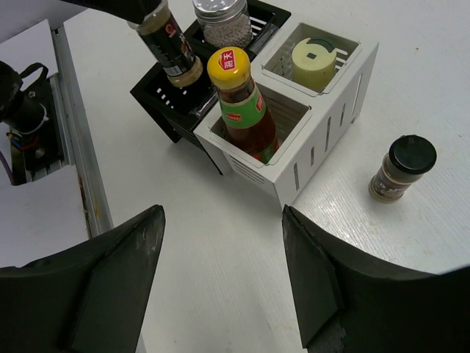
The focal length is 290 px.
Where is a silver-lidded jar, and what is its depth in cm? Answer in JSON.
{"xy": [224, 18], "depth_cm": 30.7}
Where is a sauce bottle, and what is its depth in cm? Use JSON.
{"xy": [247, 117], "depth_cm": 25.6}
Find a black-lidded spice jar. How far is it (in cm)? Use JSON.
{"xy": [412, 156], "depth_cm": 27.1}
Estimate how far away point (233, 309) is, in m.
0.355
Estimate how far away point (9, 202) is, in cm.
49.3
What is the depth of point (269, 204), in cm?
39.3
